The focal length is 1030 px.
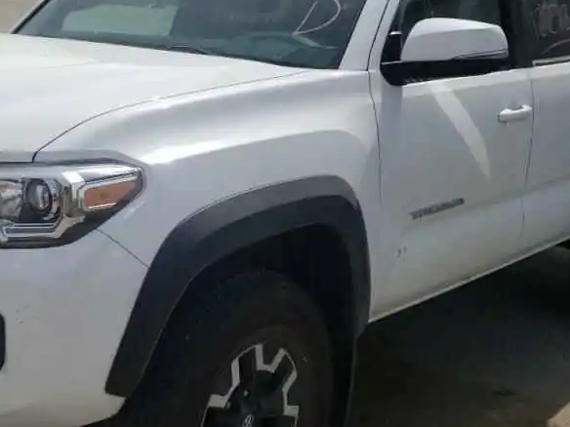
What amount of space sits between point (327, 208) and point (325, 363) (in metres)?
0.50

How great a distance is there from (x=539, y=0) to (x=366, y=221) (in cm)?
195

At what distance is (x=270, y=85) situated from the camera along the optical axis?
305 centimetres

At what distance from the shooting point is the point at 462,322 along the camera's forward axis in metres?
5.71

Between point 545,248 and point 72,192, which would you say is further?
point 545,248

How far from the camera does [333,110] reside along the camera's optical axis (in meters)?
3.20

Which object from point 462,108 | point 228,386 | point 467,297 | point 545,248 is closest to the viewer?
point 228,386

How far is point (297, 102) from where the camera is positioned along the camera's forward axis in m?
3.09

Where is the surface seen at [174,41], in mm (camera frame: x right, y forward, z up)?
(-389, 3603, 606)

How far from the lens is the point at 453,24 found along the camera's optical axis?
136 inches

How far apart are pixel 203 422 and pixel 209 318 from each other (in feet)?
0.98

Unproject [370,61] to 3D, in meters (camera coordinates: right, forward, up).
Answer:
(0.27, 3.40, 0.49)

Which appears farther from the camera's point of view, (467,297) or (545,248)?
(467,297)

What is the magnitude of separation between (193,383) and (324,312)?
731 mm

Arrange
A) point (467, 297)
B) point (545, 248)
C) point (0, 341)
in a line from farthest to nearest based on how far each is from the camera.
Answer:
point (467, 297) > point (545, 248) > point (0, 341)

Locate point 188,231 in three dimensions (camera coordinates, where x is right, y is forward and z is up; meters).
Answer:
(-0.24, 2.55, -0.04)

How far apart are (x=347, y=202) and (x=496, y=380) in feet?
6.88

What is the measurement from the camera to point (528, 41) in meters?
4.51

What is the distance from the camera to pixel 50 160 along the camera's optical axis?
95.0 inches

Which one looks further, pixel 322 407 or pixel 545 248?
pixel 545 248

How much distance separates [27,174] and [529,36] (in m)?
2.78

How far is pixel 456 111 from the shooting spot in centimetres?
379

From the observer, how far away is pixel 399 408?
441 centimetres
